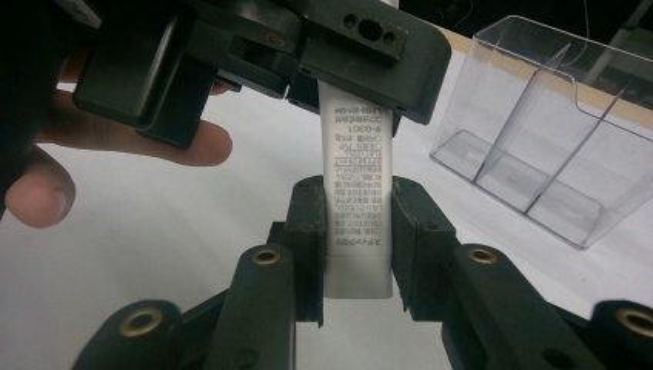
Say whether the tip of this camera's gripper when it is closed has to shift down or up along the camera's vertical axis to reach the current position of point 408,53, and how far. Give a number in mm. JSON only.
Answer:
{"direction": "up", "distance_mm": 41}

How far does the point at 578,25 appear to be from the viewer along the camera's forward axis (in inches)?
53.38

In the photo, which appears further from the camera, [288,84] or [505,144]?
[505,144]

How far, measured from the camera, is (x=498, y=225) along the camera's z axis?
0.235m

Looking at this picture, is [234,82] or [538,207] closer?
[234,82]

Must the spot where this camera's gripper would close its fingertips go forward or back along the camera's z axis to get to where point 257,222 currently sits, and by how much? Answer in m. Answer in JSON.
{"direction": "forward", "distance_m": 0.111}

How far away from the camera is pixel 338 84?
7.8 centimetres

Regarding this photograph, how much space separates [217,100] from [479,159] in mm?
232

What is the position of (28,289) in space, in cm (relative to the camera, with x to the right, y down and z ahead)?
(-16.2, 5.7, 18.1)

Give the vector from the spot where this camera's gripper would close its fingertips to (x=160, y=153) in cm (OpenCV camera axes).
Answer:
(-6.8, -1.8, 0.7)

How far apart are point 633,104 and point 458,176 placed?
114 mm

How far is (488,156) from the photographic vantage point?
0.784 feet

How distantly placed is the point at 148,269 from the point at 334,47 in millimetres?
174

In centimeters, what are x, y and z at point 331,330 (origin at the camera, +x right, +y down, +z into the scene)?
(0.3, 7.8, 17.9)

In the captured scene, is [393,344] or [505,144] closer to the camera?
[393,344]

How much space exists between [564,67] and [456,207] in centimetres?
11.8

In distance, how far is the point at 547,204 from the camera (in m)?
0.225

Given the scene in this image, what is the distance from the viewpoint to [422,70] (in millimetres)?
88

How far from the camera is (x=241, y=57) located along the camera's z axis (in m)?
0.117

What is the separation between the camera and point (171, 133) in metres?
0.114

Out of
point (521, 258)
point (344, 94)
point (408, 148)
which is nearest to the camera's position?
point (344, 94)

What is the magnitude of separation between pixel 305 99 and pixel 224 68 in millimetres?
30

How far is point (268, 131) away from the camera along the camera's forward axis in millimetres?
287

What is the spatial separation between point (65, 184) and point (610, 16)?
178.9 cm

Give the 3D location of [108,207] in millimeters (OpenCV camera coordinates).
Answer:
(-145, 15, 222)

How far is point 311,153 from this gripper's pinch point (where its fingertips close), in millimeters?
164

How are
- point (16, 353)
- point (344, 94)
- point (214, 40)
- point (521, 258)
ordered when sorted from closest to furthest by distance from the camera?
point (344, 94) < point (214, 40) < point (16, 353) < point (521, 258)
